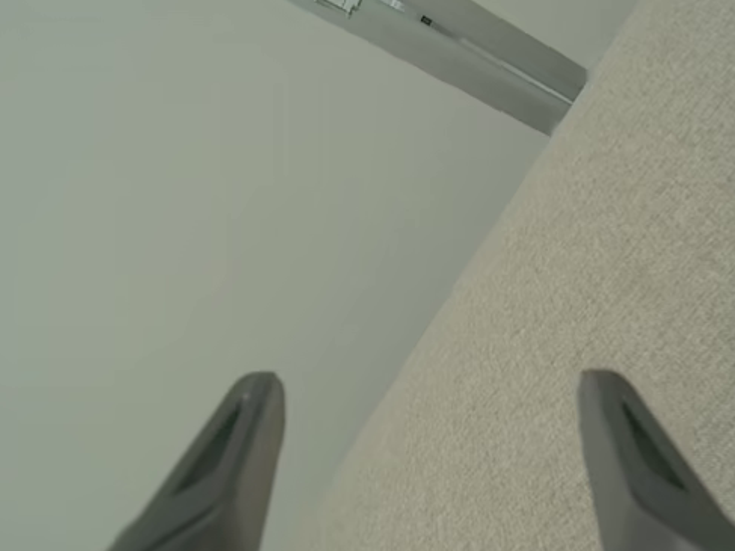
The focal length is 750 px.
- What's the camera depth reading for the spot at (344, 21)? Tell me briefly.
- About 70.9 cm from the camera.
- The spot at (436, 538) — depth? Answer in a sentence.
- The depth is 33.7 cm.
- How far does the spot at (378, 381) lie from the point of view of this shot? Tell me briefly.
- 91.9 cm, roughly.
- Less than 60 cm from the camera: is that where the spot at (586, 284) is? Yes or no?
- Yes.
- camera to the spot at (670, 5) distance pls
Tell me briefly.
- Around 35.3 cm.
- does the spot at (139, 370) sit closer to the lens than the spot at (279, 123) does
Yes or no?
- No.
